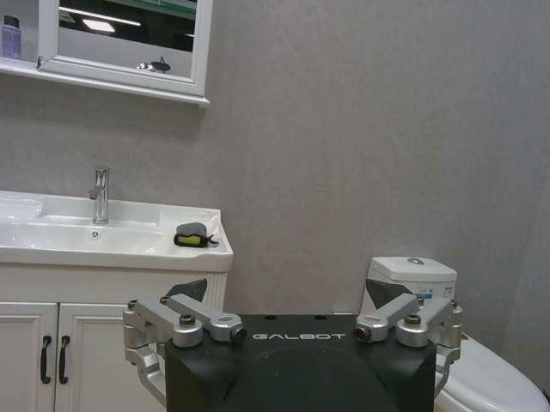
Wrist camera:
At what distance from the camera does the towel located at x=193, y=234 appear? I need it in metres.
about 0.96 m
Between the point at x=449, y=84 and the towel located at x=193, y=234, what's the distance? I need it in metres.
about 1.26 m
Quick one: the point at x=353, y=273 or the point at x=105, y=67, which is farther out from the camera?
the point at x=353, y=273
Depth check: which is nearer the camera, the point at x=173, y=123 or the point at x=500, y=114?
the point at x=173, y=123
